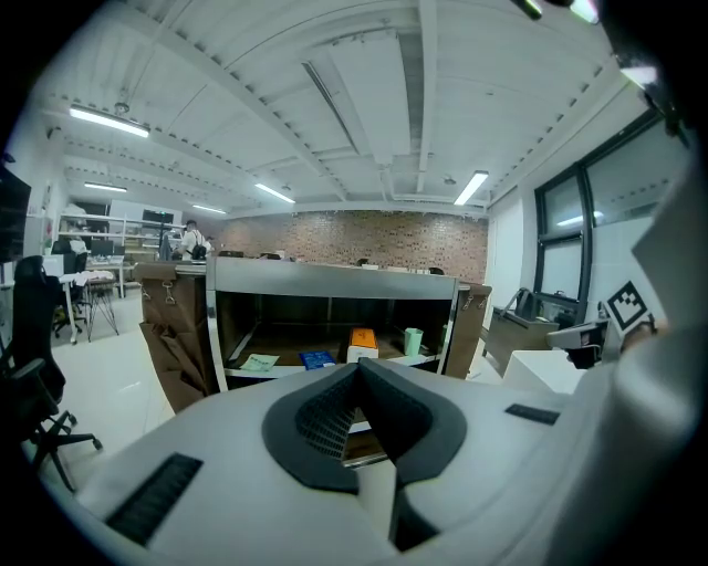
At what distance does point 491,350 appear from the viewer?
1793 mm

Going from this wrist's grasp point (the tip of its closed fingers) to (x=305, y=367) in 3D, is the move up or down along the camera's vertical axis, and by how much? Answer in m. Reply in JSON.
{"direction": "down", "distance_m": 0.198}

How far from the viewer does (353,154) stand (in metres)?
2.344

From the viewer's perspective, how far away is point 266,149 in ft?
7.011

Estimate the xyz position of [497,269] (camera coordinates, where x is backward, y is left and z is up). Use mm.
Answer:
(-2806, -2862, 254)

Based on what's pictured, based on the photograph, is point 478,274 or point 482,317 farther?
point 478,274

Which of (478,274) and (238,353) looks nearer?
(238,353)

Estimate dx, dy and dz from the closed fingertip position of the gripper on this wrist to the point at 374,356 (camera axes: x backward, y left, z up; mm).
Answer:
(-367, -47, -173)

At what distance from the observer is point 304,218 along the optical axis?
4.305 meters

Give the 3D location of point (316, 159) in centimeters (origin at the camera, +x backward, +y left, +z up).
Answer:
(-250.0, 68.7, 213.5)

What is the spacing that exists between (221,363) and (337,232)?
13.278ft

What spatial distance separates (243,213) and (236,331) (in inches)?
224.65

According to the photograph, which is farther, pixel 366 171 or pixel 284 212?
pixel 284 212

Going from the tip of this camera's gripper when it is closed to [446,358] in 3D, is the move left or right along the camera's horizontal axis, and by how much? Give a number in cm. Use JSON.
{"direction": "right", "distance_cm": 37.7}

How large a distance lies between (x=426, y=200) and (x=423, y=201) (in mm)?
147

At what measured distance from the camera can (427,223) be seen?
362.2 centimetres

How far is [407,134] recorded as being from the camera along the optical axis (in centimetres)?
143.6

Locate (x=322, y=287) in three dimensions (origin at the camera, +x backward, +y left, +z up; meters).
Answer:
(-0.397, 0.081, -0.015)

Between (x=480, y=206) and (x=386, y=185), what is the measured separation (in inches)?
92.34

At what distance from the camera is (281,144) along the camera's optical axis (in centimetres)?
204.0

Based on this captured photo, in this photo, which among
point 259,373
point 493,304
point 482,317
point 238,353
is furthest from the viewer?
point 493,304

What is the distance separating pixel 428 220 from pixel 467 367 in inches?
143.33

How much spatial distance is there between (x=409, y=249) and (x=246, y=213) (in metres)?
5.048

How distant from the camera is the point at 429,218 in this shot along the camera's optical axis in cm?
359.9

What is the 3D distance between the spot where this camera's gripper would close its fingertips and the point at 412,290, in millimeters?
400

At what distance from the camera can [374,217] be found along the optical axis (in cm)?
390.5

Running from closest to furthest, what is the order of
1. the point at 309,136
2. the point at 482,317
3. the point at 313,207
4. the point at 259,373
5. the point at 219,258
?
1. the point at 219,258
2. the point at 259,373
3. the point at 482,317
4. the point at 309,136
5. the point at 313,207
